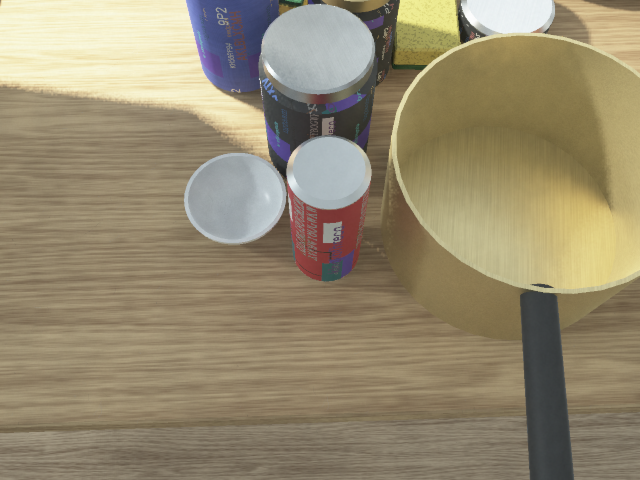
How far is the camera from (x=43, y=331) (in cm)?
49.5

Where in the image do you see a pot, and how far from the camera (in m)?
(518, 203), 0.538 m

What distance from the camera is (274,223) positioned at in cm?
50.4

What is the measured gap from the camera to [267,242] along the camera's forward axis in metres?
0.526

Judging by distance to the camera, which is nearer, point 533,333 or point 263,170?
point 533,333

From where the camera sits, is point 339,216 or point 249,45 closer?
point 339,216

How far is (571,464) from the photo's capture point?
13.21 inches

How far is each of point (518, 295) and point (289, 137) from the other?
199 millimetres

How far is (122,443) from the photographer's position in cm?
130.7

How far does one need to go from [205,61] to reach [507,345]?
0.342 m

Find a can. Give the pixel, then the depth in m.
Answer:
(327, 205), 0.393 m

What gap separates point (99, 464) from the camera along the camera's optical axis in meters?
1.290

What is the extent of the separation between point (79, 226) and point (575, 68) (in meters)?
0.407

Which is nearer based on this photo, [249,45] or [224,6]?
[224,6]

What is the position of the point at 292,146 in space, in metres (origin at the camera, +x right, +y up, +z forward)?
(-0.021, 0.071, 0.491)

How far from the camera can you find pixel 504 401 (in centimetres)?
47.6

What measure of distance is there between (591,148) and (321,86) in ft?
0.804

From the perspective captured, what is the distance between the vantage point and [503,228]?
1.734ft

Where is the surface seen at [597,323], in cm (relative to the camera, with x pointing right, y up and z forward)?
(21.4, -6.4, 50.0)
